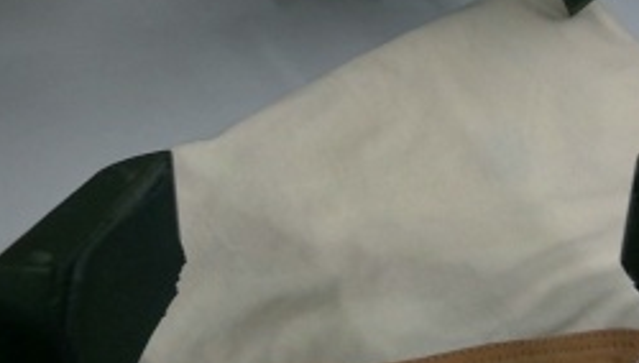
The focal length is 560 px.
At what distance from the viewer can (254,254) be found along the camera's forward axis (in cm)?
18.2

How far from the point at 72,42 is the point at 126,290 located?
0.182m

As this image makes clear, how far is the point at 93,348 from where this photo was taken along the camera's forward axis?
0.070 metres

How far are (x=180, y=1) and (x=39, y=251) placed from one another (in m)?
0.195

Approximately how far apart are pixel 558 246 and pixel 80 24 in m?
0.206

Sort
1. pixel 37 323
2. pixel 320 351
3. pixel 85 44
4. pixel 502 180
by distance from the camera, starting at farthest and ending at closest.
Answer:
pixel 85 44, pixel 502 180, pixel 320 351, pixel 37 323

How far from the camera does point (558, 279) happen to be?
182 millimetres

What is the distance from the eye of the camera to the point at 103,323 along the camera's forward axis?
0.236ft

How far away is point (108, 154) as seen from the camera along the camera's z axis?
0.667 ft

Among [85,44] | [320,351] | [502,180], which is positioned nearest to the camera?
[320,351]

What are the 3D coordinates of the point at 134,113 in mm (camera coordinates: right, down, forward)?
(-69, -26, 212)

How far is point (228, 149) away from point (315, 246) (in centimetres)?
4.8

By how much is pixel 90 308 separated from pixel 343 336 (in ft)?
0.365

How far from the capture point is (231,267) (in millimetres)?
180

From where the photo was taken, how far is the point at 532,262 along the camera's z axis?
0.607ft

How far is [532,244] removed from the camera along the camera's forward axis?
18.8 cm

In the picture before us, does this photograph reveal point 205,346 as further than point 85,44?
No

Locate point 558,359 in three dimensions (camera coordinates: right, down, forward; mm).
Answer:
(66, 49, 153)

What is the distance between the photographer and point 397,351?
0.169 m

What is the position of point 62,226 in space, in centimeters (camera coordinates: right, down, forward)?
(-3.3, 0.6, 7.3)

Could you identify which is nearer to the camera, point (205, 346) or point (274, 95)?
point (205, 346)

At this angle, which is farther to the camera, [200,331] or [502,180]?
[502,180]

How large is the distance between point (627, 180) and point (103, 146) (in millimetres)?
195
